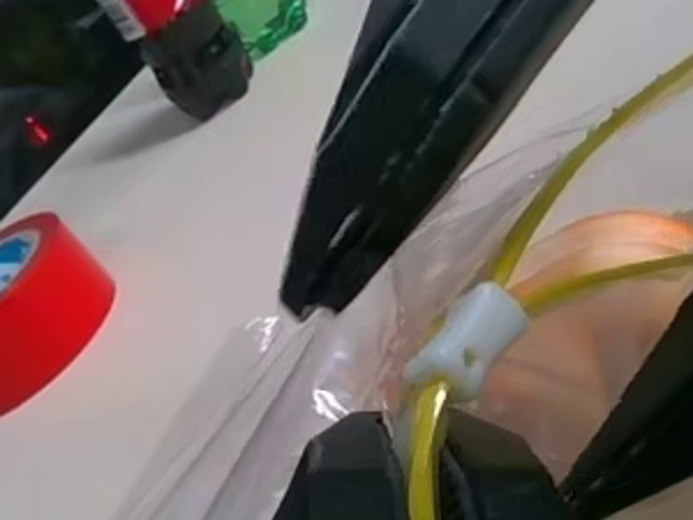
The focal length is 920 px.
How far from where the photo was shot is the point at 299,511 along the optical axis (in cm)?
7.4

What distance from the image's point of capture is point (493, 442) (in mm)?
83

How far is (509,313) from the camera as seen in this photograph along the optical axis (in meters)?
0.097

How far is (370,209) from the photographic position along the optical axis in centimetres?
9.2

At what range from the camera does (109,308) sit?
0.448 m

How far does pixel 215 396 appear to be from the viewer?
0.320 m

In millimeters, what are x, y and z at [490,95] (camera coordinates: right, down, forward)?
(14, -16, 91)

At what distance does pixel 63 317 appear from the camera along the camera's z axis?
42.8cm

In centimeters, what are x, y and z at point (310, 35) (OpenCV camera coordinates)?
(-2.2, -13.9, 59.2)

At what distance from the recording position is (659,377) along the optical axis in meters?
0.102

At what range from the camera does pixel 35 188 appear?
687 mm

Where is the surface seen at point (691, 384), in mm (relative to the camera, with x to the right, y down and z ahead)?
(36, 13, 95)
